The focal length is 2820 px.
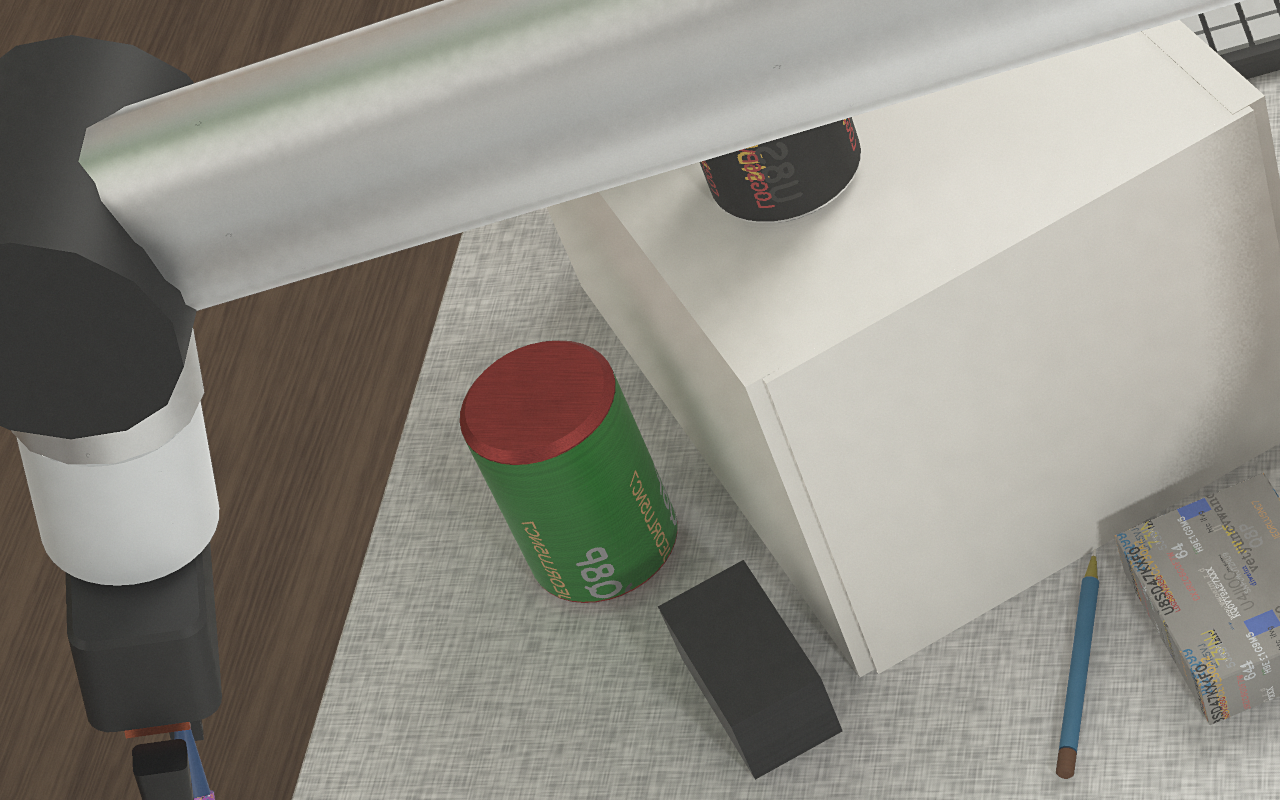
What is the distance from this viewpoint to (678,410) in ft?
4.472

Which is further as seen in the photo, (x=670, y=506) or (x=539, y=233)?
(x=539, y=233)

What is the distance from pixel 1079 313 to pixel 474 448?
28.1 centimetres

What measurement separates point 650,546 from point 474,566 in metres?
0.101

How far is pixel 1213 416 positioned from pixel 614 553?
0.278 m

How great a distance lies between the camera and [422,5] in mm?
3144

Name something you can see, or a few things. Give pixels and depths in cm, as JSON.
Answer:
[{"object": "pen", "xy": [1078, 672], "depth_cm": 120.9}, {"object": "block", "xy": [750, 669], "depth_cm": 122.1}]

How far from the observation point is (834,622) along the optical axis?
1.234 meters

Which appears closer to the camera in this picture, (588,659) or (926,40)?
(926,40)

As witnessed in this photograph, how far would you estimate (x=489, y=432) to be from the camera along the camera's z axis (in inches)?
49.77

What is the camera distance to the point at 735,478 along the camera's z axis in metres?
1.295

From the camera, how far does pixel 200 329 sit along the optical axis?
288.2 centimetres

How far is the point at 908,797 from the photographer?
1.201 meters

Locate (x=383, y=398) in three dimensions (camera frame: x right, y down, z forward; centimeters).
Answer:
(-24.9, -0.1, 273.3)

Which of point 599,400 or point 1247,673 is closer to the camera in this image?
point 1247,673

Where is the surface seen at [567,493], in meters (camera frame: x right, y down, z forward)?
(-0.033, 0.042, 1.266)

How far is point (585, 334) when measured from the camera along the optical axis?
4.762ft

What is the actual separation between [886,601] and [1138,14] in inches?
19.91
